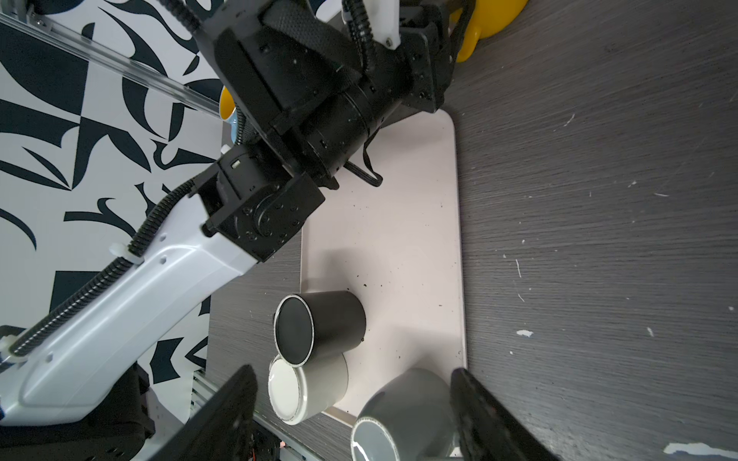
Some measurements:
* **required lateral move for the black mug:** Left
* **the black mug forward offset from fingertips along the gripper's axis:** 16.7 centimeters
